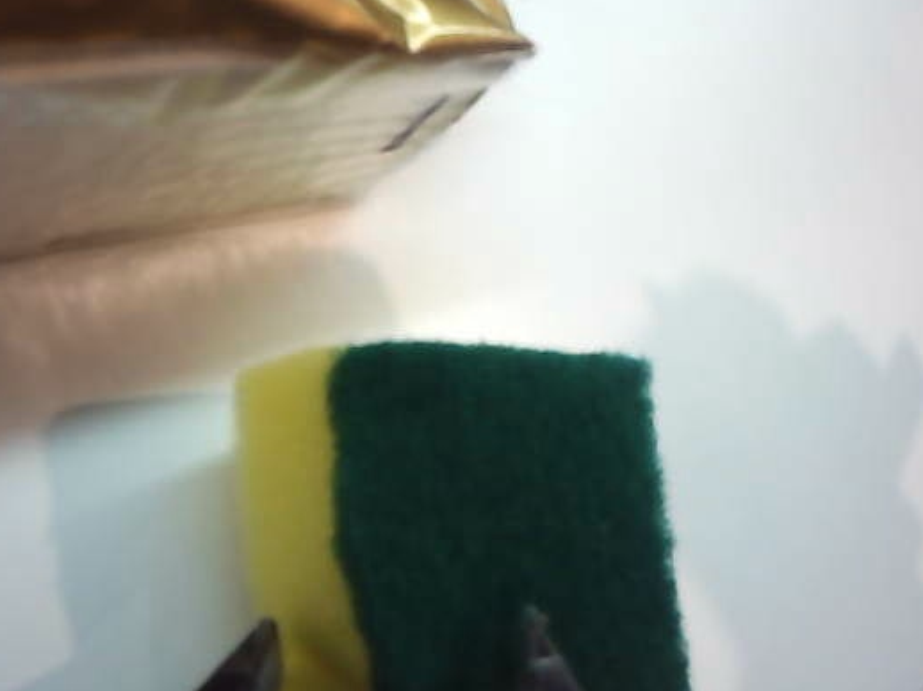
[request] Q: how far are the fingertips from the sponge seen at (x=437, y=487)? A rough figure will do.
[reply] approx. 0.02 m
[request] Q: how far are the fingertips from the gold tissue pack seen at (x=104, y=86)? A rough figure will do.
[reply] approx. 0.07 m
